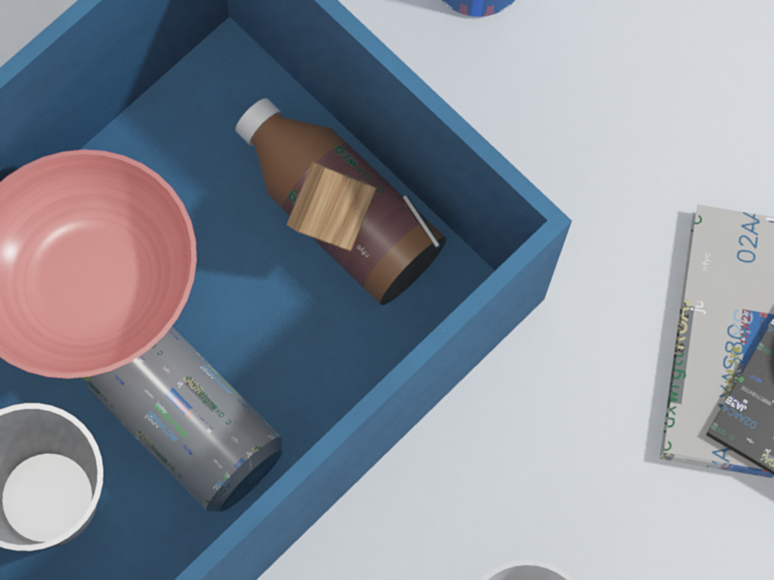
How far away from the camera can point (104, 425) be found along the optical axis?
4.116 ft

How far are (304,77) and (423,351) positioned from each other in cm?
27.6

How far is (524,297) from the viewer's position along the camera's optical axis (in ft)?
3.95

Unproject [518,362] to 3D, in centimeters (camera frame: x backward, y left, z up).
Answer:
(-127.4, -8.6, -4.7)

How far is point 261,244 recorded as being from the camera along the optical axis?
1.29 meters

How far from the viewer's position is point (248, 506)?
1.24 m

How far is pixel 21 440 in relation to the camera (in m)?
1.22

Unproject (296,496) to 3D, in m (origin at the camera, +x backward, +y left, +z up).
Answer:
(-1.103, 0.051, -0.117)

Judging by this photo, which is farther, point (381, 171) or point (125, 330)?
point (381, 171)

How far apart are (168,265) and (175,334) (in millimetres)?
47

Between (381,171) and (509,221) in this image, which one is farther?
(381,171)

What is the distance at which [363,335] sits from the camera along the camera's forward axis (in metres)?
1.27

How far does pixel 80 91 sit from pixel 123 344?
0.17 metres

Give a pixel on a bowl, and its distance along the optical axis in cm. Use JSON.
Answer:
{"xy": [89, 263], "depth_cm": 121.7}

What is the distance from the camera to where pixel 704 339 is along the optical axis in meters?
1.26

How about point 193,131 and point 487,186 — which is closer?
point 487,186

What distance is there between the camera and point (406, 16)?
4.392 ft

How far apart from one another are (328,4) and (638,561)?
40.1 centimetres

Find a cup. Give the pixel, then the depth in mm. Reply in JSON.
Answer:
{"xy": [45, 476], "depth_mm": 1241}
